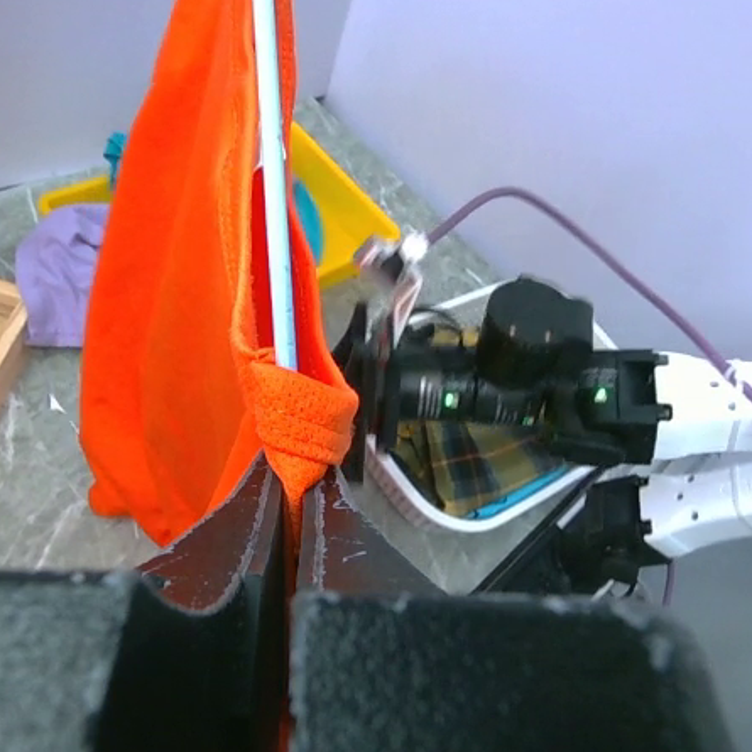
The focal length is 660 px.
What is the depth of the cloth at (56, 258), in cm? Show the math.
Real size ≈ 15.0 cm
Endpoints: (40, 345), (67, 207)
Apparent size = √((67 - 40)² + (345 - 207)²) = 141 px
Distance from the camera = focal length × real size / apparent size = 660 × 15.0 / 141 = 70.2 cm
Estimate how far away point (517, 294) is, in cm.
43.5
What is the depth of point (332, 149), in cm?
100.4
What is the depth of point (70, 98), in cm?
79.1
